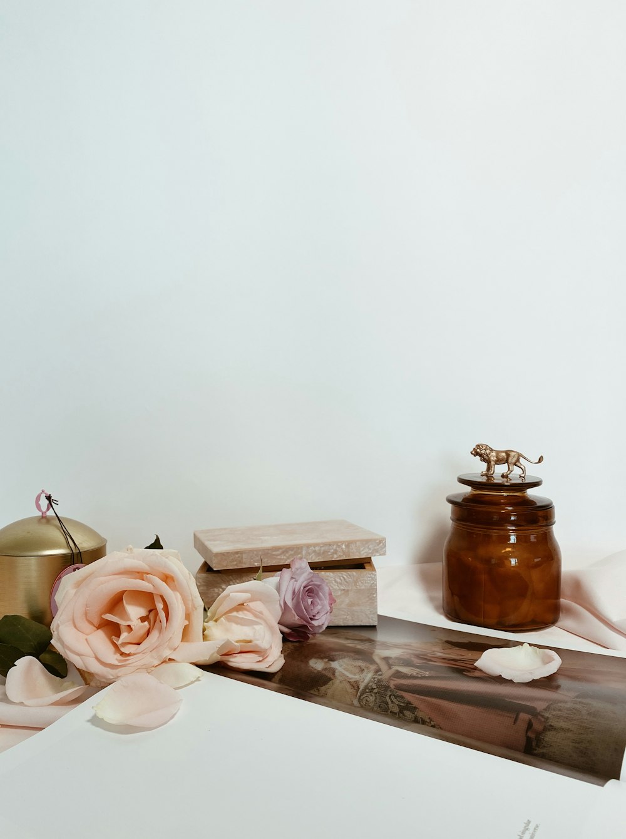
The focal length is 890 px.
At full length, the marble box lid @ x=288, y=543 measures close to 13.7 cm.
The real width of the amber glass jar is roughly 8.5 cm.
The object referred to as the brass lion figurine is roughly 5.6 cm long.
